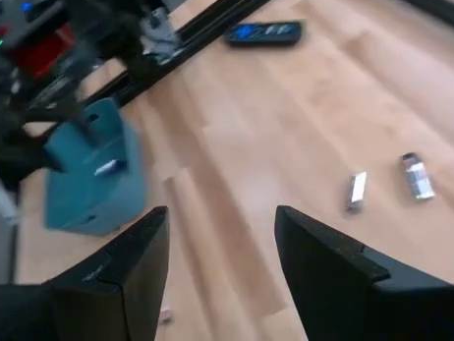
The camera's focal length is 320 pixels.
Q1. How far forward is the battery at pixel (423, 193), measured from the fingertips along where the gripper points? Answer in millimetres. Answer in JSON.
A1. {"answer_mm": 184}

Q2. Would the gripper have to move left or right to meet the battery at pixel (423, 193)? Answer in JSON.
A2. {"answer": "right"}

